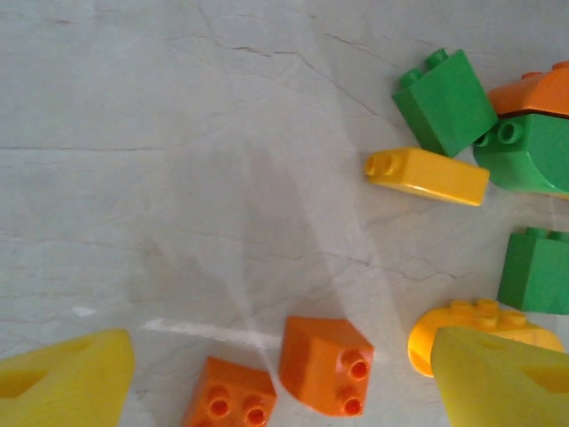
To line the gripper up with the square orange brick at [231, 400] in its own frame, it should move 20 millimeters to the left and 59 millimeters down.
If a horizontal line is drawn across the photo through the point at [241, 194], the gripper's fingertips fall below it.
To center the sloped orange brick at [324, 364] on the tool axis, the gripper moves 18 millimeters to the right and 47 millimeters down.
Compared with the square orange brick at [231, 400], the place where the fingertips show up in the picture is higher.
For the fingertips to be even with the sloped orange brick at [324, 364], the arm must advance 35 millimeters.
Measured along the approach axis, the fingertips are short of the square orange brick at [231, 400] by 27 millimeters.
